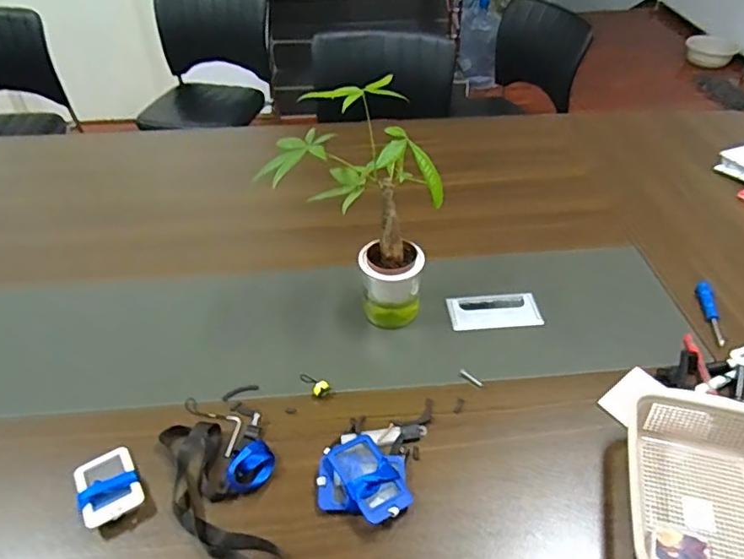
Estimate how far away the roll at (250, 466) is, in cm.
74.7
